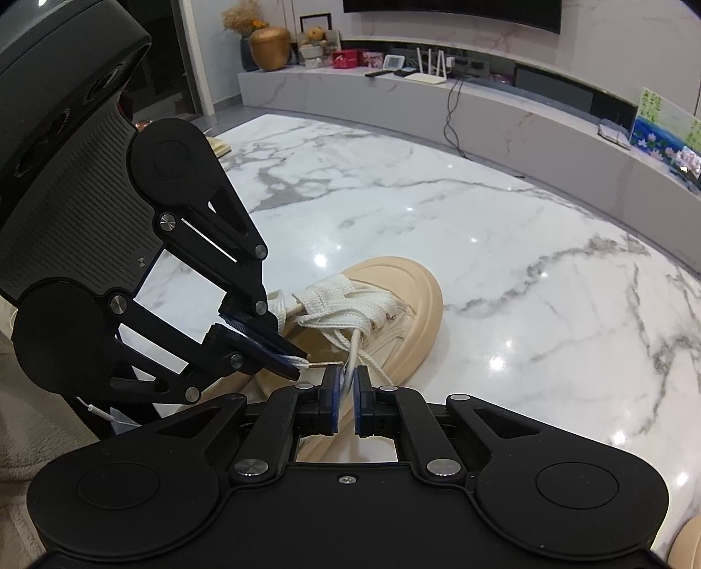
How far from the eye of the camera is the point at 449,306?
1.017 ft

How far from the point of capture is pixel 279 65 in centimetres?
188.8

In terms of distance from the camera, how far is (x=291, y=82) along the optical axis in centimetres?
183.2

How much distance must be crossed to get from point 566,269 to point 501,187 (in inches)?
7.26

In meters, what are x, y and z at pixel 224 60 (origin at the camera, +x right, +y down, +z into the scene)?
(-1.006, -1.917, 2.039)

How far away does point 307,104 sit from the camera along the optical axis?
6.148 ft

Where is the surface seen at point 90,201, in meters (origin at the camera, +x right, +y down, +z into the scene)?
(-0.097, -0.035, 0.092)

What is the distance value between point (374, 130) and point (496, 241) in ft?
5.093

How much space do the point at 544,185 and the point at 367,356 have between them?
1.424 meters

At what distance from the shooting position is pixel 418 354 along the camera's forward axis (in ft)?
0.797

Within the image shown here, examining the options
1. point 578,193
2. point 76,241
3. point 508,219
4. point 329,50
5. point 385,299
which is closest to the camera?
point 76,241

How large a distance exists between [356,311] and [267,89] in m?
2.439

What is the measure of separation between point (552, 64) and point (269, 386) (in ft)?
5.561

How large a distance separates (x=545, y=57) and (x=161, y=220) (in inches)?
66.86

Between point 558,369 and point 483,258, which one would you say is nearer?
point 558,369

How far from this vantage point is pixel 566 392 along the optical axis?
0.771ft

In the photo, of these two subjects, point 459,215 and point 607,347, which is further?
point 459,215

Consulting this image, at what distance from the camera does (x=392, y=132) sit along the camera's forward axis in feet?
5.289

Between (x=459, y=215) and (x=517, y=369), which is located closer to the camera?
(x=517, y=369)

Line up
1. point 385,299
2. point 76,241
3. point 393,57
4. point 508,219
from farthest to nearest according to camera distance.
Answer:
point 393,57
point 508,219
point 385,299
point 76,241

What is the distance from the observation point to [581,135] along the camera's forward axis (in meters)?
0.955

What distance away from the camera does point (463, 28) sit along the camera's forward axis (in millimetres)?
1153

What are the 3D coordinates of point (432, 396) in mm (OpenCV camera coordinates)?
(68, 82, 250)
